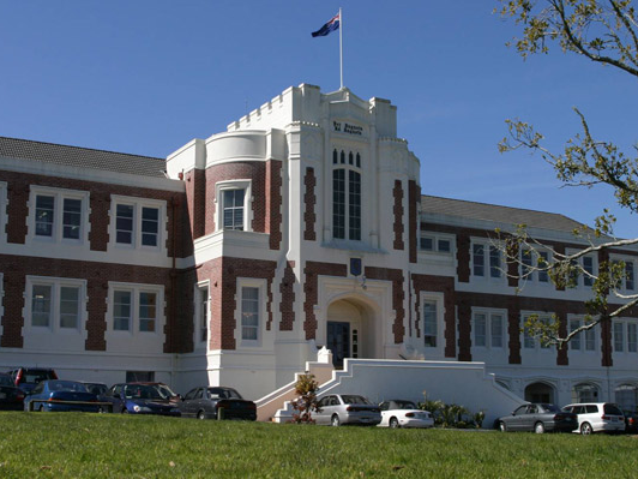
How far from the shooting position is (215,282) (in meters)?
35.4

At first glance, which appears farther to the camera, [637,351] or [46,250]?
[637,351]

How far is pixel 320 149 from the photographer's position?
38.1m

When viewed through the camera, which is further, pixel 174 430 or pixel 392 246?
pixel 392 246

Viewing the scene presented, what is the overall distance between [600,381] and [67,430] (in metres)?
39.7

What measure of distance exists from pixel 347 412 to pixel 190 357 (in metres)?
9.61

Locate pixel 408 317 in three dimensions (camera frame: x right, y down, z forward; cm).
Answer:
(379, 331, 3850)

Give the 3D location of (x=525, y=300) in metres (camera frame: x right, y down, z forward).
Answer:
(11.07, 3.27, 48.61)

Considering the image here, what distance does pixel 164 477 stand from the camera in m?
10.2

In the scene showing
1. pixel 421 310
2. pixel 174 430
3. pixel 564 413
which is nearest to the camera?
pixel 174 430

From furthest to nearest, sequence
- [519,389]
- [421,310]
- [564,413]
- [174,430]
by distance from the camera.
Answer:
1. [519,389]
2. [421,310]
3. [564,413]
4. [174,430]

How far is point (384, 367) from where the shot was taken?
113ft

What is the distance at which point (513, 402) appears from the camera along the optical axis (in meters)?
37.0

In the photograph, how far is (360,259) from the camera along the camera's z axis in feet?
124

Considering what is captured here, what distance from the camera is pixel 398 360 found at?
35.5 meters

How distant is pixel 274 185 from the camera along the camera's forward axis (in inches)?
1461

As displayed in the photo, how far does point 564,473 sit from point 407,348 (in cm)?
2561

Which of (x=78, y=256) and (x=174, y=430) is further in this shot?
(x=78, y=256)

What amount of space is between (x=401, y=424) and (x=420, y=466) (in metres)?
18.5

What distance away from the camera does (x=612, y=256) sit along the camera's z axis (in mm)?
52001

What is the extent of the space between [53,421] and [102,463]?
7516 mm

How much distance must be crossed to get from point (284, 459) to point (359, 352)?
2637 cm

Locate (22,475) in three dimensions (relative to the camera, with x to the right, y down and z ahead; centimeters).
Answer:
(-332, 264, 1007)
